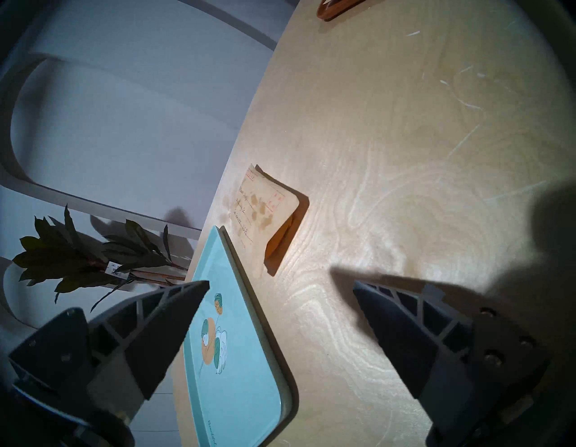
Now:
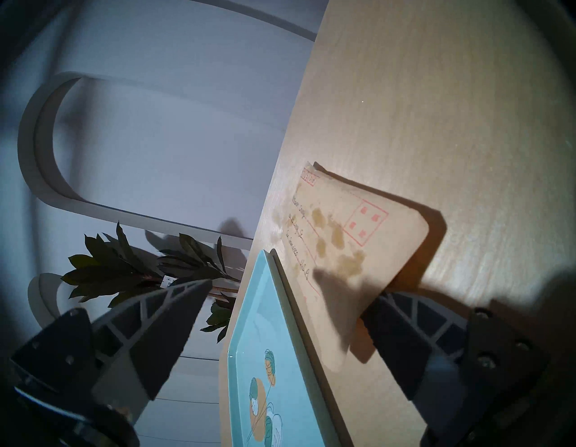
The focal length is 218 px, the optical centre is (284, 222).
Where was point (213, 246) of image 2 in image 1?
[159, 234]
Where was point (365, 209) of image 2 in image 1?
[276, 194]
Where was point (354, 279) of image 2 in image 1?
[267, 227]
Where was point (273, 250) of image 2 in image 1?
[222, 226]
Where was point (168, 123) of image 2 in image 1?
[122, 108]
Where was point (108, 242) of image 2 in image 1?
[53, 225]
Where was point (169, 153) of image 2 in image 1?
[119, 138]
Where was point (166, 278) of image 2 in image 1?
[110, 264]
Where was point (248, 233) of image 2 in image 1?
[195, 223]
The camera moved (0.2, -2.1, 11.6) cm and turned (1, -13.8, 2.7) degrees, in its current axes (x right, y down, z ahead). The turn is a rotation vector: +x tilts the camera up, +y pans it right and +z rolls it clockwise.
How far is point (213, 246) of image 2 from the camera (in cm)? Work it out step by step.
Match in image 1: (159, 234)
Lens distortion: small
With the camera's turn undone = (159, 234) rotated by (-1, 13.8, -2.7) degrees = (222, 241)
Shift in x = 222 - 213 = 9 px, too small to triangulate
Estimated depth ≈ 137.6 cm
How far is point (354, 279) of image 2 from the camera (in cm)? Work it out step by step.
Match in image 1: (267, 227)
Lens distortion: small
With the camera's turn undone = (267, 227) rotated by (-1, 13.8, -2.7) degrees = (320, 230)
Shift in y = 230 - 279 = -49 px
Pixels from centre = 230 - 222 = 8 px
Depth = (focal length × move down - pixels from centre × move ahead) / shift = (218 × (-2.1) - 8 × 11.6) / (-49) = (-457.8 - 92.8) / (-49) = -550.6 / (-49) = 11.2 cm
